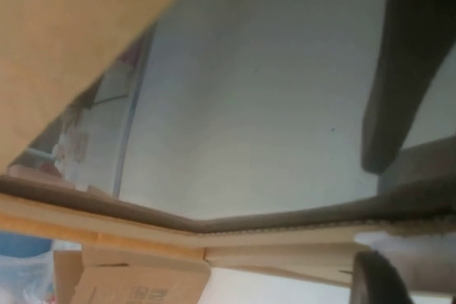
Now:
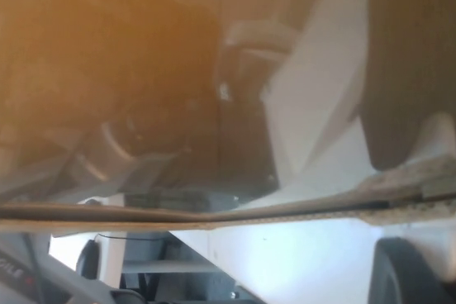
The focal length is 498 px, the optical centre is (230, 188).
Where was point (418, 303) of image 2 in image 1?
on the gripper
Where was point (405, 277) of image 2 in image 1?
on the gripper
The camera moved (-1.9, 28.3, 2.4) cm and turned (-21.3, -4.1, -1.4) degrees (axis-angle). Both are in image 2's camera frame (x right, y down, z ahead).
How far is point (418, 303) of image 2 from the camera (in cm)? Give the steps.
In image 1: it moves with the camera, so can't triangulate
Depth ≈ 8.8 cm
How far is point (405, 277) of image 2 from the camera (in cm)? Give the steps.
In image 1: it moves with the camera, so can't triangulate
Depth ≈ 9.9 cm
